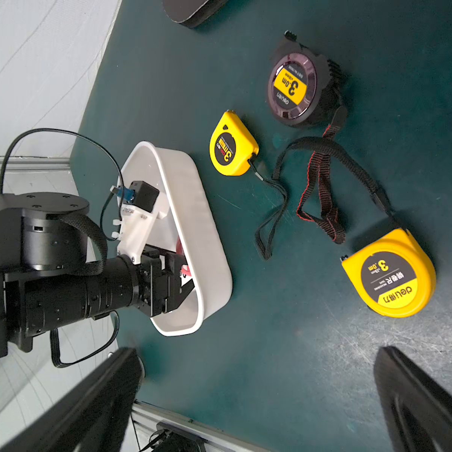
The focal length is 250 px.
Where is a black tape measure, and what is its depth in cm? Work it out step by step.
Location: (304, 79)
Opposite edges: (272, 67), (334, 110)
Size in pixels = sqrt((334 - 272)^2 + (110 - 67)^2) = 75 px
True size ≈ 6.4 cm
Distance from the camera = focal length * true size / size in pixels = 250 * 6.4 / 75 = 21.3 cm
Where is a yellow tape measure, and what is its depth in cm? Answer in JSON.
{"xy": [390, 270], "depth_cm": 18.8}
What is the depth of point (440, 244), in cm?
18.7
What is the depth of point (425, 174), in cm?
18.9
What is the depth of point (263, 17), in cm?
26.7
